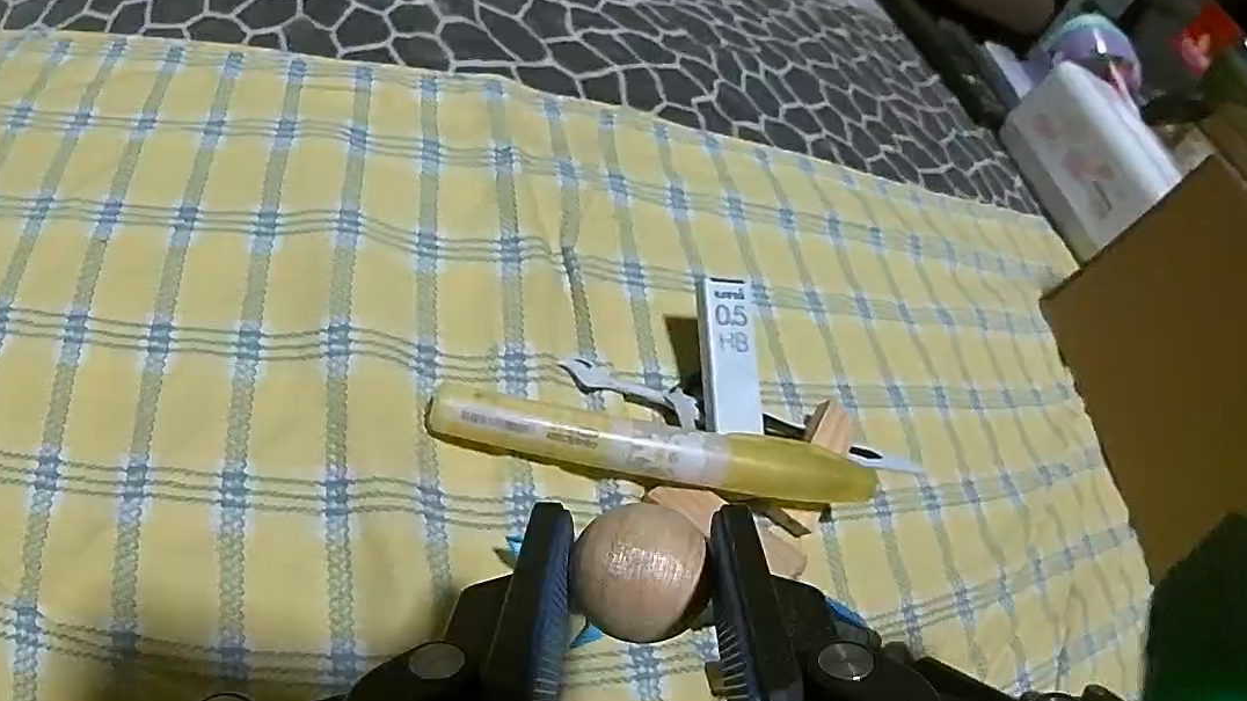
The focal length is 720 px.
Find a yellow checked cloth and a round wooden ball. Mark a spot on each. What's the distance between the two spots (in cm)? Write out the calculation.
Yellow checked cloth: pixel (87, 336), depth: about 16.8 cm
Round wooden ball: pixel (641, 556), depth: about 10.8 cm
Offset in the image plane: about 16.8 cm
Depth offset = 16.8 - 10.8 = 6.0 cm
Straight-line distance = sqrt(offset in the image plane^2 + depth offset^2) = sqrt(16.8^2 + 6.0^2) = 17.8 cm
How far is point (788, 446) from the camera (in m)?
0.226
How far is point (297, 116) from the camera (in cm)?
24.4
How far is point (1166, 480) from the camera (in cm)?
31.1
